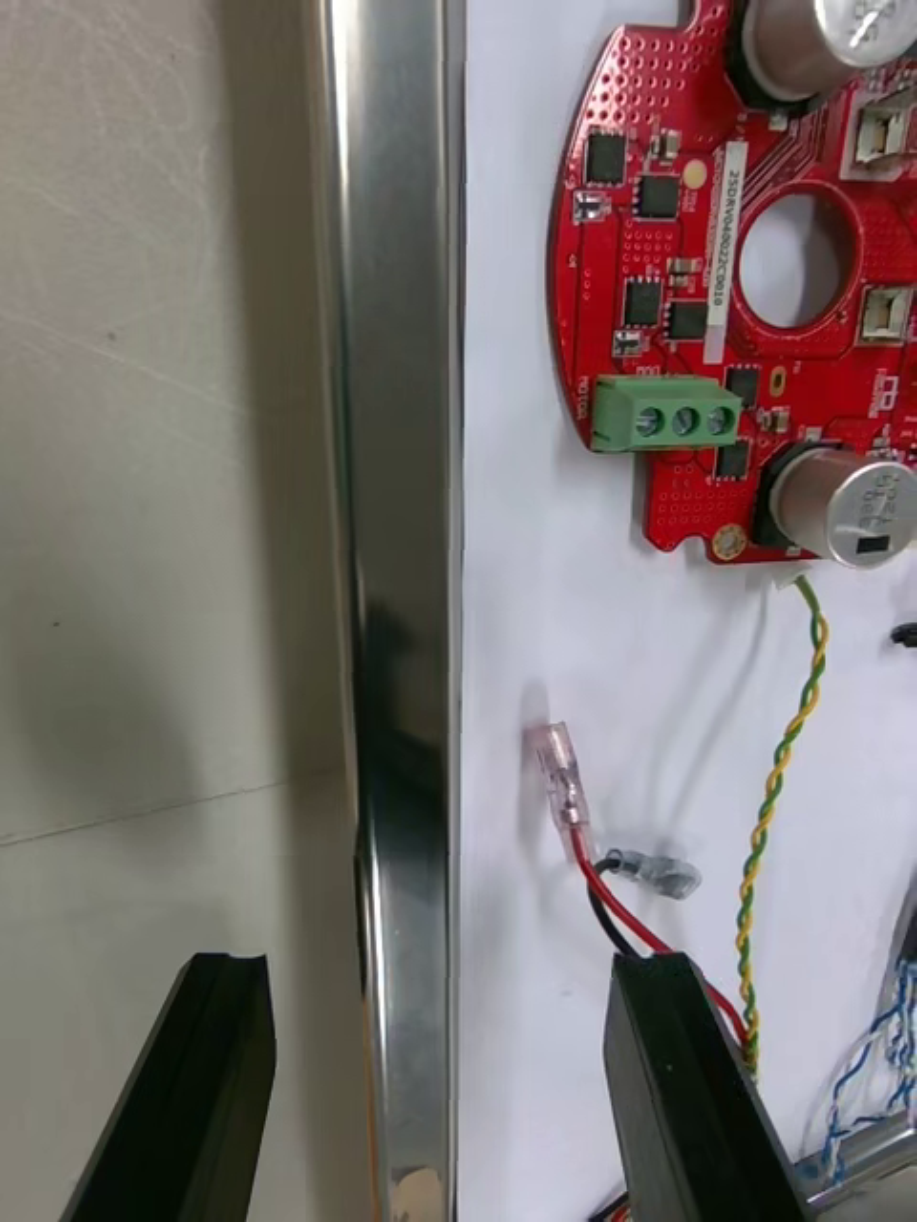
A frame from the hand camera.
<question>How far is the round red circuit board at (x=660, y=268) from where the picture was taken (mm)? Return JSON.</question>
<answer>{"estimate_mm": 110}</answer>
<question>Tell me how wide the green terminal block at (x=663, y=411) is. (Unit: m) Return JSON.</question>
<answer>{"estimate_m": 0.011}</answer>
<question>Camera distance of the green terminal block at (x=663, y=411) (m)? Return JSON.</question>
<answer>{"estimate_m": 0.109}</answer>
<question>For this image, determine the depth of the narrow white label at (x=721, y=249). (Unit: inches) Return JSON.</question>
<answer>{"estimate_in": 4.4}</answer>
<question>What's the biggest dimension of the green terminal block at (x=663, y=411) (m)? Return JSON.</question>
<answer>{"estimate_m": 0.022}</answer>
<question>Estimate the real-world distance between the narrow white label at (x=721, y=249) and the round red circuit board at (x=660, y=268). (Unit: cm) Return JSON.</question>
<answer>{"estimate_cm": 1.0}</answer>
